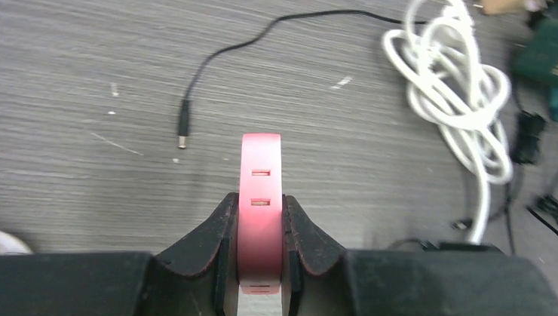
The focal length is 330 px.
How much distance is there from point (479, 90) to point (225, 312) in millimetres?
300

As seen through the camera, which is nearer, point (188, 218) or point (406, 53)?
point (188, 218)

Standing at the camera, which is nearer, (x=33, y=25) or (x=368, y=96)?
(x=33, y=25)

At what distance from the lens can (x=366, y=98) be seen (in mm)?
299

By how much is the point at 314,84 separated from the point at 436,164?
0.446 ft

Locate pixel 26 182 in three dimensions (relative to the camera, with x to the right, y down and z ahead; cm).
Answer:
(-16.2, 1.5, 20.0)

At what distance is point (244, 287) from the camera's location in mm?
120

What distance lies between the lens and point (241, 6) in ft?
0.914

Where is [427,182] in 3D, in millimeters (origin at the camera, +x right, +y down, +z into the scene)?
(134, 22, 300)

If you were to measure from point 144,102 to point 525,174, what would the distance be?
37.0 cm

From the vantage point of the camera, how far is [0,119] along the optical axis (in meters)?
0.203

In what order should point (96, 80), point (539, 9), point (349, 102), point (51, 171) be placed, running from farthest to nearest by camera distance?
point (539, 9) > point (349, 102) > point (96, 80) > point (51, 171)

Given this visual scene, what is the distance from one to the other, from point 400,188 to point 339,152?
6.5 cm

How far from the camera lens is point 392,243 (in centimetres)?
27.4

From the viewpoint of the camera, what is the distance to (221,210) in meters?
0.118

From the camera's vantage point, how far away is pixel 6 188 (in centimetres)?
19.5

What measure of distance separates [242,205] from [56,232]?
0.500 ft

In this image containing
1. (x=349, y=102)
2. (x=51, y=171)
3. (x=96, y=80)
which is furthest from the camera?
(x=349, y=102)

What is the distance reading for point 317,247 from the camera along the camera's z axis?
0.085m

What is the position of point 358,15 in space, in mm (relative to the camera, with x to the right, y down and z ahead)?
(76, -136, 317)

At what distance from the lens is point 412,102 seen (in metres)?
0.294

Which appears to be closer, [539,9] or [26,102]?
[26,102]

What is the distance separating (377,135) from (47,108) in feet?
0.845
